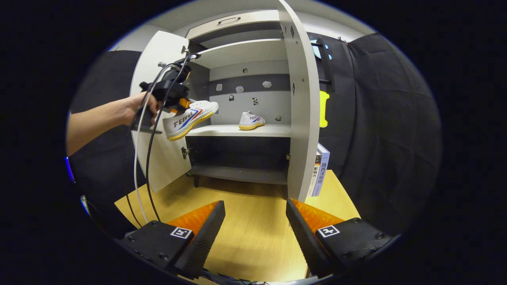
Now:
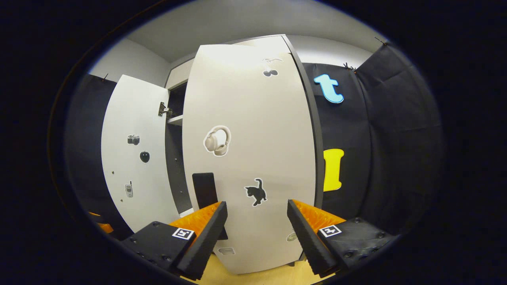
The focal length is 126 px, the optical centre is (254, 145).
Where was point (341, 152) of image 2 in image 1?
[327, 95]
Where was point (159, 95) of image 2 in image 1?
[183, 41]
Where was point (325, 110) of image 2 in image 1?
hidden
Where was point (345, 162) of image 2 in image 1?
[330, 106]
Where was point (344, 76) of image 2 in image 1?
[336, 45]
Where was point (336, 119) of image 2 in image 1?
[323, 71]
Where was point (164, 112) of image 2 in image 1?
[185, 51]
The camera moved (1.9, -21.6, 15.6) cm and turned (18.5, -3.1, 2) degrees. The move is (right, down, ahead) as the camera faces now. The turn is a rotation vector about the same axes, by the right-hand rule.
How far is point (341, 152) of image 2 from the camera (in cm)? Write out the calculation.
In image 1: (327, 95)
Lens distortion: too large to triangulate
Estimated depth ≈ 65.8 cm
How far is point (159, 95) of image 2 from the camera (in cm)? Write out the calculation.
In image 1: (183, 41)
Lens distortion: too large to triangulate
Estimated depth ≈ 34.6 cm
